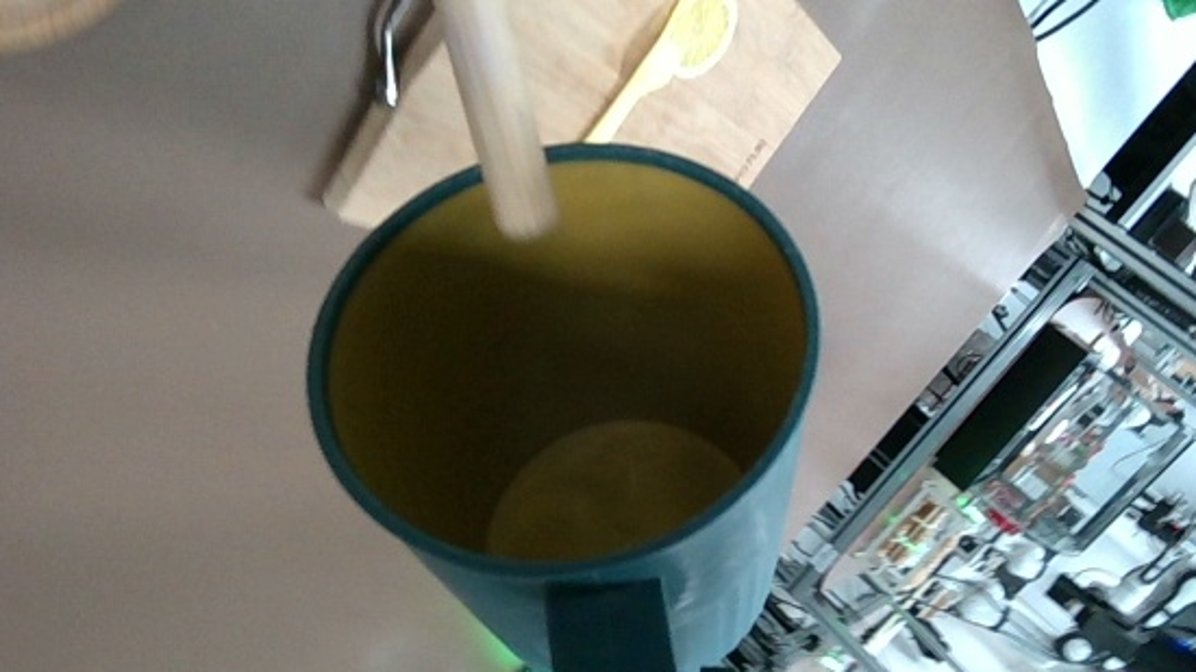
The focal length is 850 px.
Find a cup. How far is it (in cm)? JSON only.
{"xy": [562, 412], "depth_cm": 21.6}
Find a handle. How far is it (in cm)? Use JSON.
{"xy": [509, 198], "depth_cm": 13.8}
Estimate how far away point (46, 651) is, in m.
0.512
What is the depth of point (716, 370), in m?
0.195
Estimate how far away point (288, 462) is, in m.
0.548
